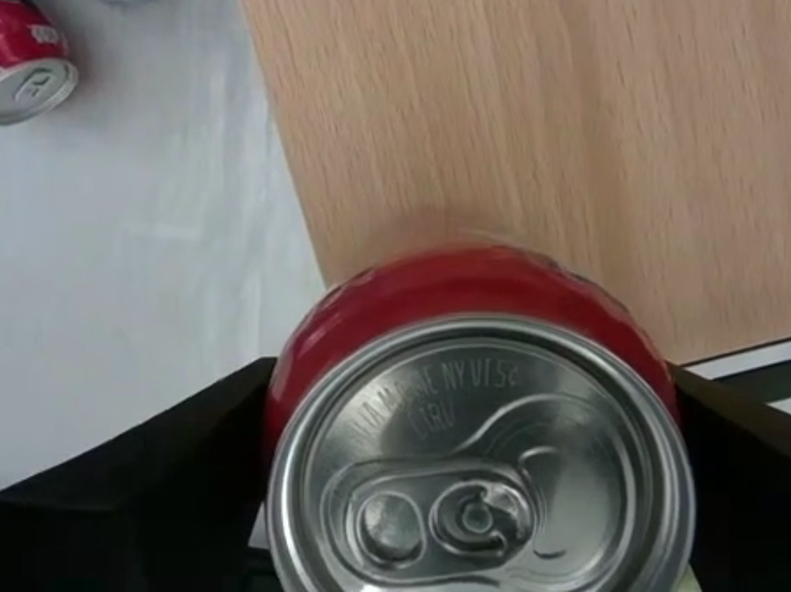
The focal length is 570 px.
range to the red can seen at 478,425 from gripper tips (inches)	1.4
